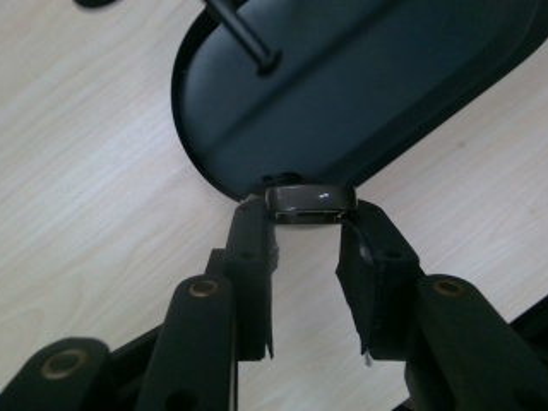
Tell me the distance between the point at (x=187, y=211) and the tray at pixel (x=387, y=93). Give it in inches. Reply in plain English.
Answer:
6.8 inches or so.
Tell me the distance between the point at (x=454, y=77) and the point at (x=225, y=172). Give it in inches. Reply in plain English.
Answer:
7.2 inches or so.
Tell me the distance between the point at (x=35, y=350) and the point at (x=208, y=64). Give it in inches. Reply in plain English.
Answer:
10.1 inches or so.
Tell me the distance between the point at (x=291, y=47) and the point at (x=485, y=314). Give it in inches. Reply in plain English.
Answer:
9.4 inches or so.
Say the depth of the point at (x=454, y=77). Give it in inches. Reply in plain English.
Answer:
Depth: 10.8 inches.
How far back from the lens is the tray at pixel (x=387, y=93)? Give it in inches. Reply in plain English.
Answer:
Close to 10.8 inches.
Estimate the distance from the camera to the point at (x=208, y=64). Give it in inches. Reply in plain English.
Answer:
Its depth is about 10.2 inches.
